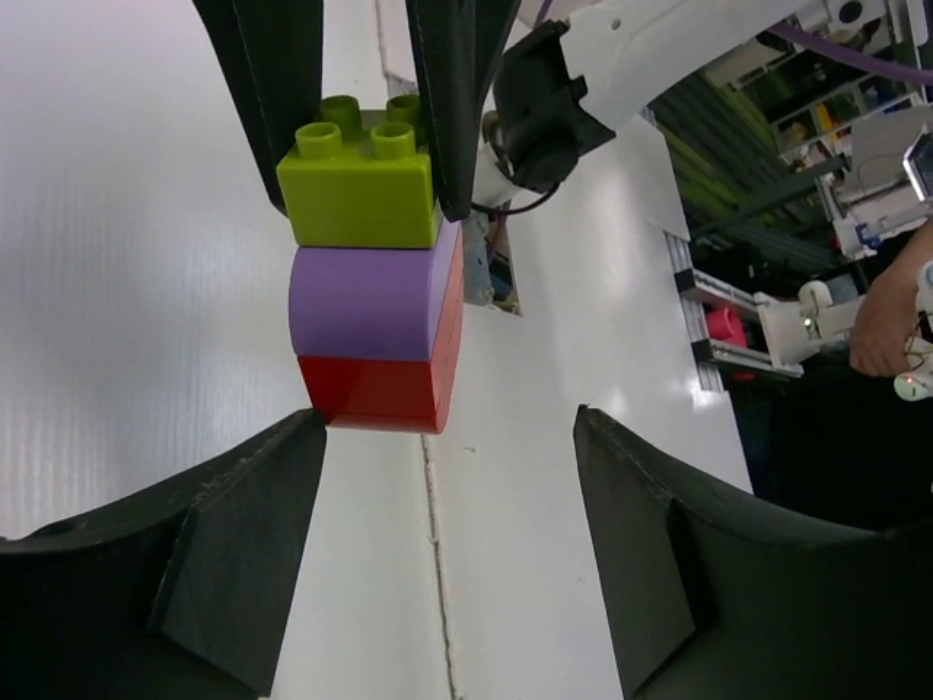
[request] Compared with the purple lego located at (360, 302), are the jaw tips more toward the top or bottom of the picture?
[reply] Bottom
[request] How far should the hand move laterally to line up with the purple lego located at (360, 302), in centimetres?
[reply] Left: 1.7cm
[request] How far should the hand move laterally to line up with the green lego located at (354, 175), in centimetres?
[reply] Left: 1.7cm
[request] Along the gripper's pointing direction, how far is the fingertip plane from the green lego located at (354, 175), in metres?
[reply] 0.021m
